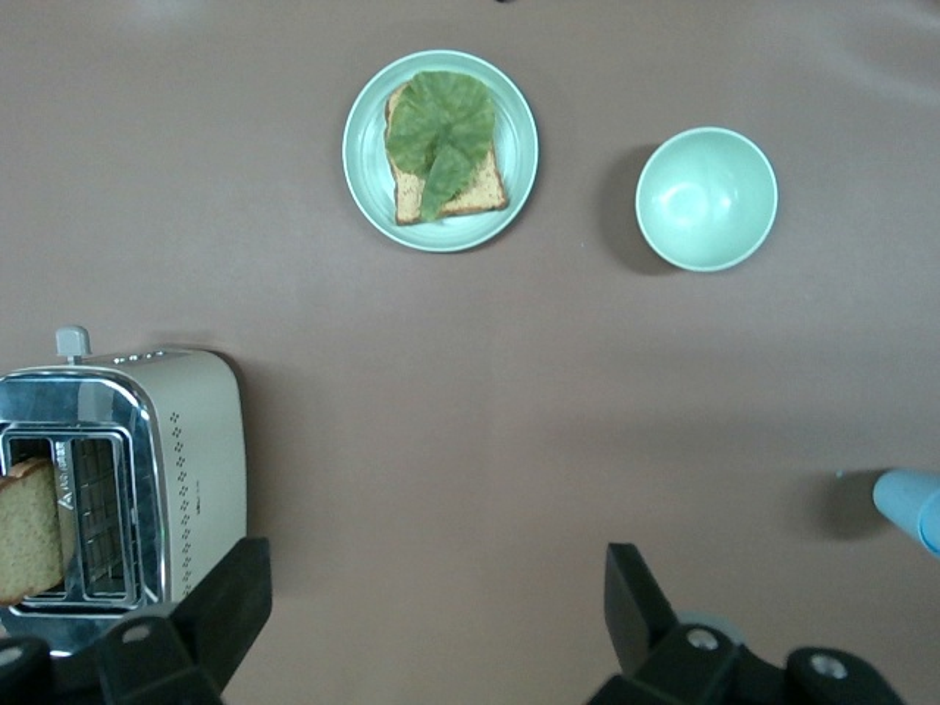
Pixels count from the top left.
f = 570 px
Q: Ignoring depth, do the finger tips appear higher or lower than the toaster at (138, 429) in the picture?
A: lower
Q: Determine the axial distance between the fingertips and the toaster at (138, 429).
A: 29.4 centimetres
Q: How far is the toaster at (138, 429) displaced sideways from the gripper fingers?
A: left 26.3 centimetres
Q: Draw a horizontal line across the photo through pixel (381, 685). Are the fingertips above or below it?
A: above
